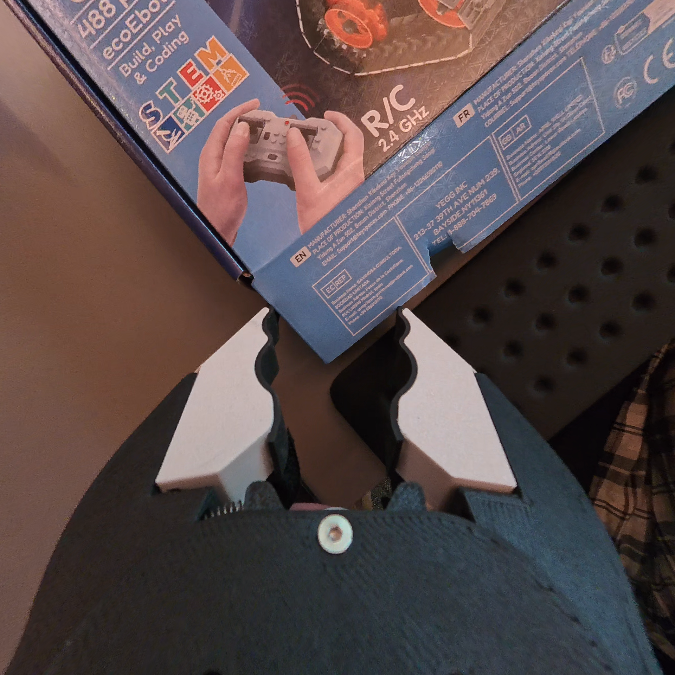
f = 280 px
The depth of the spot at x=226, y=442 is 7 centimetres.
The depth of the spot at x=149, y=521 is 5 centimetres.
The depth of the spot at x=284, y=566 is 5 centimetres.
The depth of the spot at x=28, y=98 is 19 centimetres.
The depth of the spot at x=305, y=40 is 11 centimetres.
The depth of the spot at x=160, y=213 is 18 centimetres.
